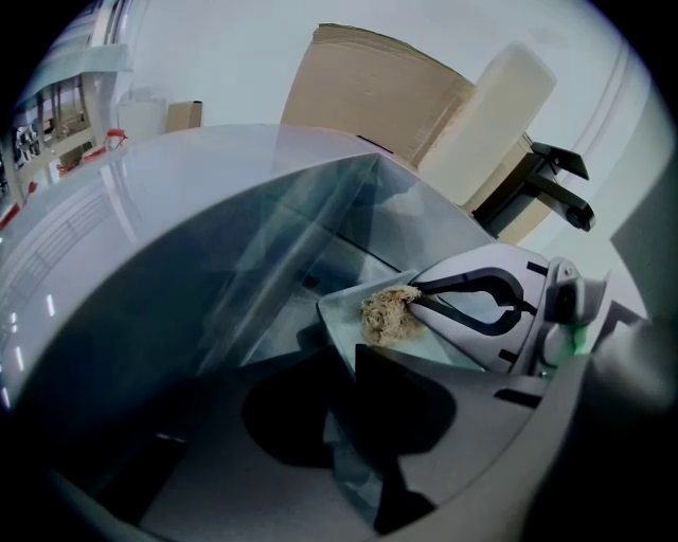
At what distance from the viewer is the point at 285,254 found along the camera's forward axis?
74 mm

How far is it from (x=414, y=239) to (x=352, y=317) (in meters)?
0.142

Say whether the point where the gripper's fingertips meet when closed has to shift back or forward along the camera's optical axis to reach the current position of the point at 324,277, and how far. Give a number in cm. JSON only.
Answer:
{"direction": "forward", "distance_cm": 8.1}

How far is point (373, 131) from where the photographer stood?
0.240 meters

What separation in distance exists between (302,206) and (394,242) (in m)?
0.193

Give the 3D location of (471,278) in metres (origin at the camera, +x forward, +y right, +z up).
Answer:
(0.101, 0.098, -0.007)

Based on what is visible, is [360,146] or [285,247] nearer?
[285,247]

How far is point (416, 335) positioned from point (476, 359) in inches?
2.28

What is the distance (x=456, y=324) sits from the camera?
0.335ft

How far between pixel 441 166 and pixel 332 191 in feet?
0.484

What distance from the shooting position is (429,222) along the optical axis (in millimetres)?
189

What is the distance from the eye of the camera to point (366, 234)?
23.4 cm

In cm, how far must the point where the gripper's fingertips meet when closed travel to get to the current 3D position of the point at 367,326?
3.4

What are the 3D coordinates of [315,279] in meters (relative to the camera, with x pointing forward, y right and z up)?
(0.183, -0.031, -0.012)

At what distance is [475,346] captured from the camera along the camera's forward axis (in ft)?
0.294

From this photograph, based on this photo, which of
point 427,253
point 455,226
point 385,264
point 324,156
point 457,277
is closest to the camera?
point 324,156

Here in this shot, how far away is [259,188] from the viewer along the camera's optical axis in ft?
0.097

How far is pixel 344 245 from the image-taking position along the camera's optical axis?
0.804 ft

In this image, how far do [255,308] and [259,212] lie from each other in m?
0.055

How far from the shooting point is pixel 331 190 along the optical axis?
3.19 inches

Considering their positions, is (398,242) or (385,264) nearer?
(398,242)

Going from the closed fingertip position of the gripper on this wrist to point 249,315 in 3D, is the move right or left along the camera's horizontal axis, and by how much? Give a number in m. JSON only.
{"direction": "left", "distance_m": 0.052}

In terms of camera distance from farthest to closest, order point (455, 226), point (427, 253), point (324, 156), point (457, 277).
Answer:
point (427, 253)
point (455, 226)
point (457, 277)
point (324, 156)

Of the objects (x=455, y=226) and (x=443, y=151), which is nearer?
(x=443, y=151)

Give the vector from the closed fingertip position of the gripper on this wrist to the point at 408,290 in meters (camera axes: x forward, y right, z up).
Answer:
(0.019, 0.048, 0.035)

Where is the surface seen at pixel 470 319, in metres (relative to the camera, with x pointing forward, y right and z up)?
(0.100, 0.099, -0.038)

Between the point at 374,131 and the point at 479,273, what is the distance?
299 millimetres
